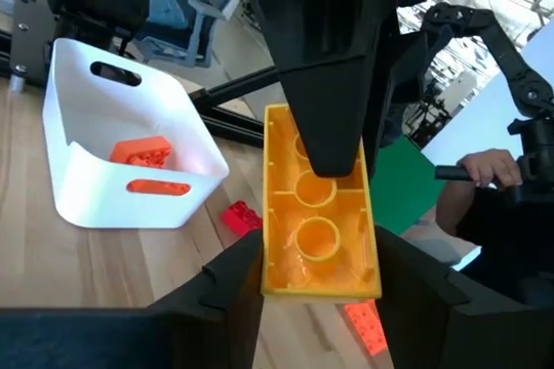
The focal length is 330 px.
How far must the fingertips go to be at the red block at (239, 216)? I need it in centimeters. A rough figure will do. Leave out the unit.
30
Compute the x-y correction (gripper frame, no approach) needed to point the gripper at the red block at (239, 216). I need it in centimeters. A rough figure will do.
7 left and 11 down
